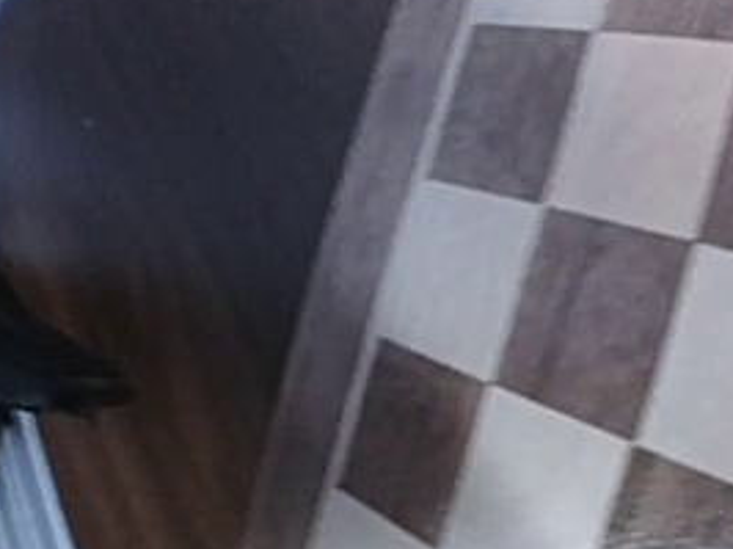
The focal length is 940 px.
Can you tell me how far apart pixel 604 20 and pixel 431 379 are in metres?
0.068

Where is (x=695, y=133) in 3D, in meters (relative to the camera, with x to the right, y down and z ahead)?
(0.048, -0.021, 0.131)

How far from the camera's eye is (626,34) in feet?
0.472

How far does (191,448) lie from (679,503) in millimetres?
171

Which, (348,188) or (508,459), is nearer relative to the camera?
(508,459)

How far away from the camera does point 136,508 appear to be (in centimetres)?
28.4

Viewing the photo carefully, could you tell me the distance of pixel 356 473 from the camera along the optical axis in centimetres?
17.4

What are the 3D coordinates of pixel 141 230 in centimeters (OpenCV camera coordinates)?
(-7.6, -1.5, 31.1)

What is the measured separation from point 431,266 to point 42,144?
28.9 centimetres

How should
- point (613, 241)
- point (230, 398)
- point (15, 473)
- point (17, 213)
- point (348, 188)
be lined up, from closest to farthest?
point (613, 241), point (348, 188), point (230, 398), point (15, 473), point (17, 213)

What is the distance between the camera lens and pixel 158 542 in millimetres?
271

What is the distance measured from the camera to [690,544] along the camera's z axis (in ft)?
0.393

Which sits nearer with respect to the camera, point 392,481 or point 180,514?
point 392,481

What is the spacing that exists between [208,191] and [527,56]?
145mm

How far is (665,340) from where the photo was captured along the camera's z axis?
129 mm

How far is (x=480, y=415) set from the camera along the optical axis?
15.3cm

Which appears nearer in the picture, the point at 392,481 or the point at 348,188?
the point at 392,481

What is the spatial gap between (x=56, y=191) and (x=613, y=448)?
0.994 ft

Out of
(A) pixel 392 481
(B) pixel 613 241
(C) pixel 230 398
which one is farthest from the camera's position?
(C) pixel 230 398

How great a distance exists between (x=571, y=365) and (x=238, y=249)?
0.140 m

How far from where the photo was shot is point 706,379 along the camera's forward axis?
12.3 centimetres

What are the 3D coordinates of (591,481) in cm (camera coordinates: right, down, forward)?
(3.3, 3.1, 13.4)

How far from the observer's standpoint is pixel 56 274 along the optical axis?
0.364 m
